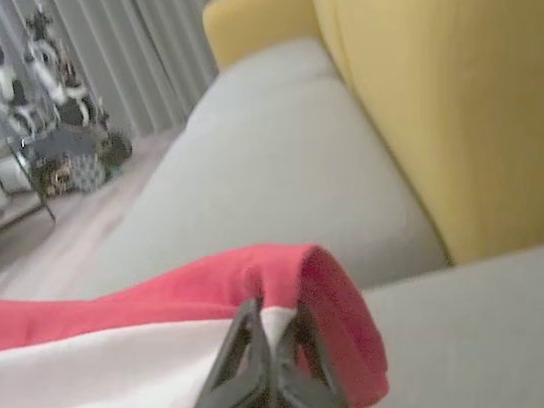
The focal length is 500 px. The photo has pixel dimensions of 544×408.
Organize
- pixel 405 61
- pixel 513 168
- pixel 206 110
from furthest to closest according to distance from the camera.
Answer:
pixel 206 110
pixel 405 61
pixel 513 168

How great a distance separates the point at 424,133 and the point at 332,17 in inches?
44.25

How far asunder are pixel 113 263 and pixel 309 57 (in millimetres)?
1493

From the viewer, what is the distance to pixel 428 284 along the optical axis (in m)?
0.44

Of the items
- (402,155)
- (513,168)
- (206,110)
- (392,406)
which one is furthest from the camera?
(206,110)

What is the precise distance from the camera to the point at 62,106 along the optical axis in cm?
295.4

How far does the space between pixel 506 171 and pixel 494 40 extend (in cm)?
12.8

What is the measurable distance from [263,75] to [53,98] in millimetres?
1497

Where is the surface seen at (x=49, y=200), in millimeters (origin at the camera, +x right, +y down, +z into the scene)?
(-1376, -14, 3094)

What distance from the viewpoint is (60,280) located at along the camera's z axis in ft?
6.01

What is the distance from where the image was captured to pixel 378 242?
2.051ft

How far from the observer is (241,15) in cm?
277.6

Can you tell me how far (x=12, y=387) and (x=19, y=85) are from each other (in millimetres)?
3988

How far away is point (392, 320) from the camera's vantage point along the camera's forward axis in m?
0.40

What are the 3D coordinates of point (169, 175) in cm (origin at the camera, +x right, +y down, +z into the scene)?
(-22.8, -6.0, 112.7)

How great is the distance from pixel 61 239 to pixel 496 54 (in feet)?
7.19

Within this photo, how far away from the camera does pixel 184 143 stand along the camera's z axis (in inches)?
54.76

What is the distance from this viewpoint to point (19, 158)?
319.5 centimetres

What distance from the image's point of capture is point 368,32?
2.922 feet

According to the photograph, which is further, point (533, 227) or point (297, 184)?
point (297, 184)

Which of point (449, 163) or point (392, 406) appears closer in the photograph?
point (392, 406)

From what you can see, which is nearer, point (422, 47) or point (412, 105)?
point (422, 47)

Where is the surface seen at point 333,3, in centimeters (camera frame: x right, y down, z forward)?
(17.6, -56.6, 150.7)
